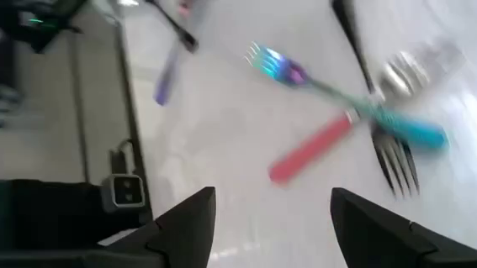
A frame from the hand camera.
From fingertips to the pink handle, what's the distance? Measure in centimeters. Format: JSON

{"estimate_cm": 16.5}

